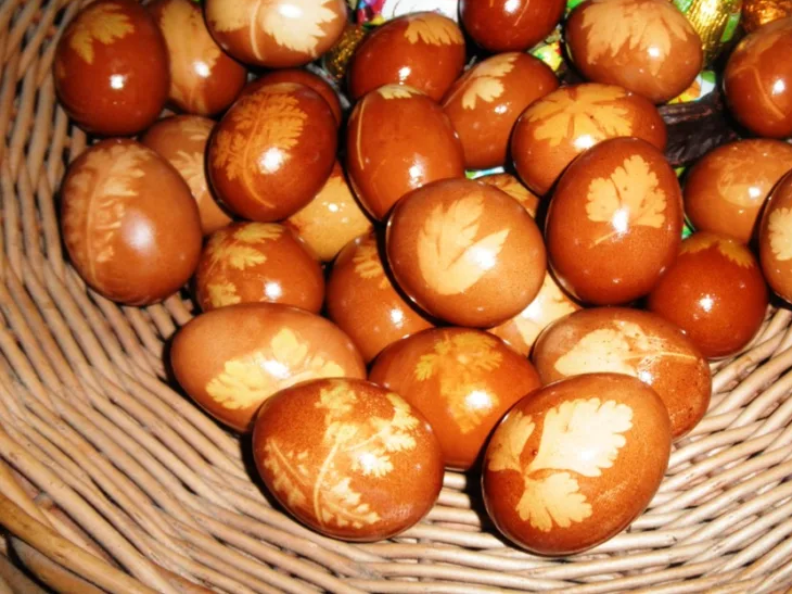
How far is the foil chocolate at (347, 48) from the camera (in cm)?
35.8
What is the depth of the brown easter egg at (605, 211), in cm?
26.2
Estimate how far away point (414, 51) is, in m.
0.338
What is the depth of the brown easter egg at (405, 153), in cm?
30.2
